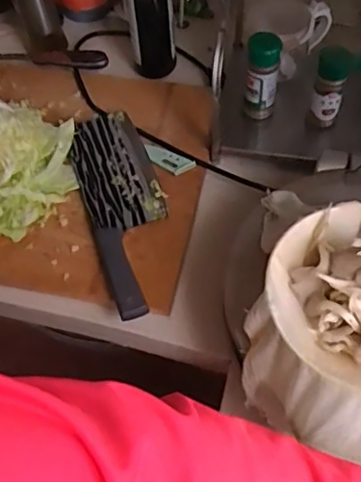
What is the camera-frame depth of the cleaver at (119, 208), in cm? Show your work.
Edge pixels: (92, 116), (147, 314)
True size across the view ≈ 24.7 cm
Size in the image = sqrt((147 - 92)^2 + (314 - 116)^2) = 205 px
Focal length ≈ 570 px
Distance from the camera = focal length * true size / size in the image = 570 * 24.7 / 205 = 68.7 cm
